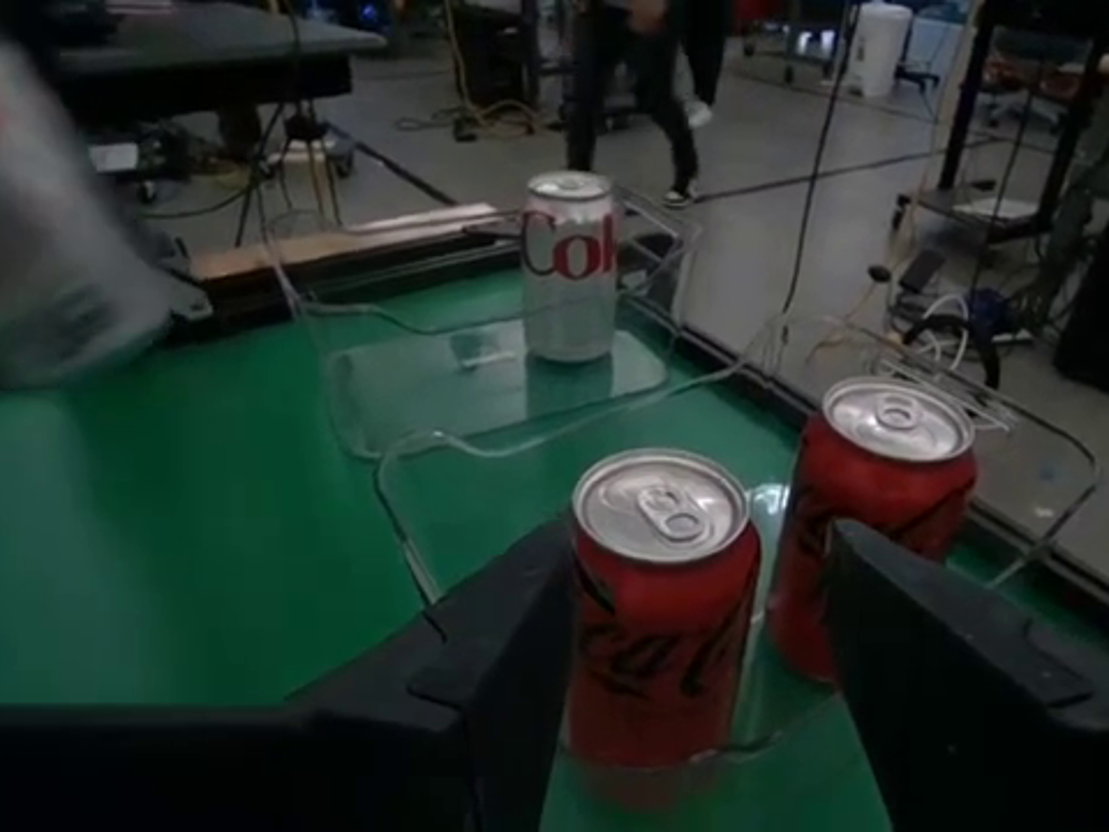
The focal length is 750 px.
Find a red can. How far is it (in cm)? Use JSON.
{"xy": [668, 539], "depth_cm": 22.2}
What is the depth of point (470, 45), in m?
4.49
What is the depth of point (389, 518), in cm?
41.2
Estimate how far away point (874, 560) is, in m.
0.09
